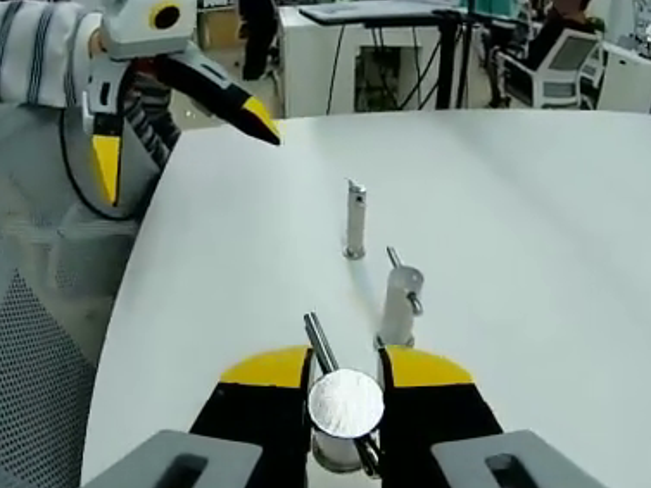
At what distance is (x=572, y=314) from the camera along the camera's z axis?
9.45 inches

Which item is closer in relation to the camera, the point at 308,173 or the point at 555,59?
the point at 308,173

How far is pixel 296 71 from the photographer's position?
192.0 cm

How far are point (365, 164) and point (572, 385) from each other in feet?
1.089

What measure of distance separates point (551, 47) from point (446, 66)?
137.3cm

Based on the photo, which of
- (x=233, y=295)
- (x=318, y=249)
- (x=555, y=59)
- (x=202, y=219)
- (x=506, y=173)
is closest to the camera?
(x=233, y=295)

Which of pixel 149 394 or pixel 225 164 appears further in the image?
pixel 225 164

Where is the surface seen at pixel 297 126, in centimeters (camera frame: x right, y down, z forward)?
(-4.1, -17.5, 52.7)

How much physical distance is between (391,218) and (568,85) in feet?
7.048

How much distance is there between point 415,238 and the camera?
1.057ft

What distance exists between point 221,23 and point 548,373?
18.445ft

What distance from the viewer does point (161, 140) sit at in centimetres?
68.5

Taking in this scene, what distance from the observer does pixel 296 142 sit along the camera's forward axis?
485 mm

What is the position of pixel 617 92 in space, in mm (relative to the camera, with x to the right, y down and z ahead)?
(2605, -1217, 2264)

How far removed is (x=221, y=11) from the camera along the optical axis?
14.315 feet

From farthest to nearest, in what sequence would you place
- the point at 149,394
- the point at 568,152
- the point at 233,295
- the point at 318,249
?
the point at 568,152, the point at 318,249, the point at 233,295, the point at 149,394

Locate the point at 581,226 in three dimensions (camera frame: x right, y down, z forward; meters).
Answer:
(0.273, -0.008, 0.324)

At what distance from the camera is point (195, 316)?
25.5 centimetres

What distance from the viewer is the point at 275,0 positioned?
9.987 feet

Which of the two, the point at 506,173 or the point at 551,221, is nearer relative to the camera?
the point at 551,221

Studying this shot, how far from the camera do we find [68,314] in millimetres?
249

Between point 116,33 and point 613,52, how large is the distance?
11.835 feet

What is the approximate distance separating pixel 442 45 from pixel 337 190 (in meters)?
0.555
